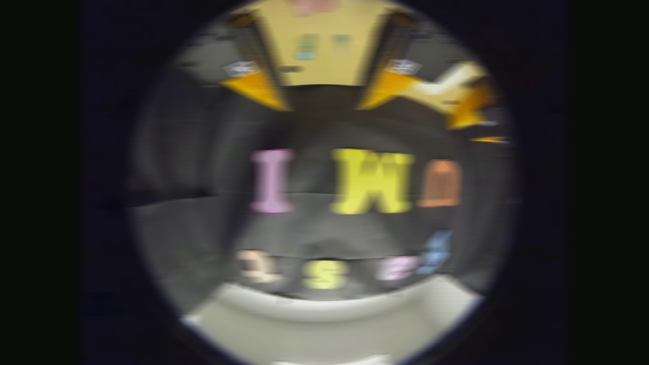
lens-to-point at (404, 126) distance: 75.6 cm
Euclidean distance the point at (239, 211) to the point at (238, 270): 45.5 cm
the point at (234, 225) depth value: 70.6 cm
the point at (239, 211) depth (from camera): 71.0 cm
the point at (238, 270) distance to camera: 68.8 cm
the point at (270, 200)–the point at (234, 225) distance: 27.1 cm
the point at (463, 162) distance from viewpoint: 76.0 cm
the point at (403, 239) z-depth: 71.4 cm
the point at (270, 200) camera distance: 70.1 cm
